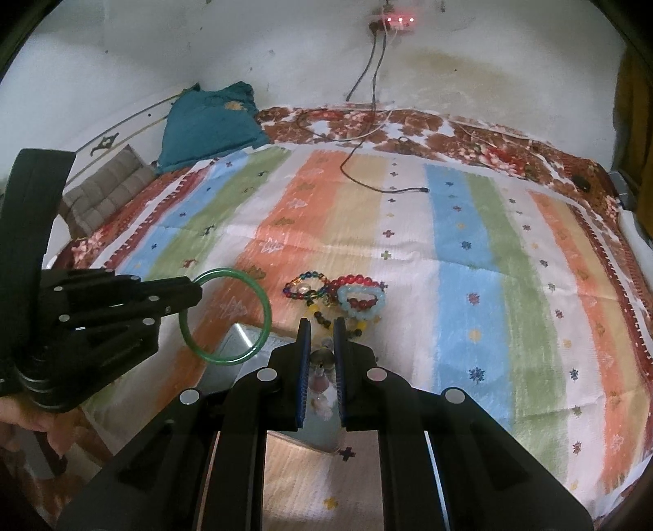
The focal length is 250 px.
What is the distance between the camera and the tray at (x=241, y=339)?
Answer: 255 millimeters.
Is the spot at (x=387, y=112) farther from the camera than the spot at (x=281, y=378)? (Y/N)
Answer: Y
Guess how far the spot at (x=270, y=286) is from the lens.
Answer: Its depth is about 357 millimeters.
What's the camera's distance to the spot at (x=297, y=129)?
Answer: It's roughly 816 millimeters from the lens.
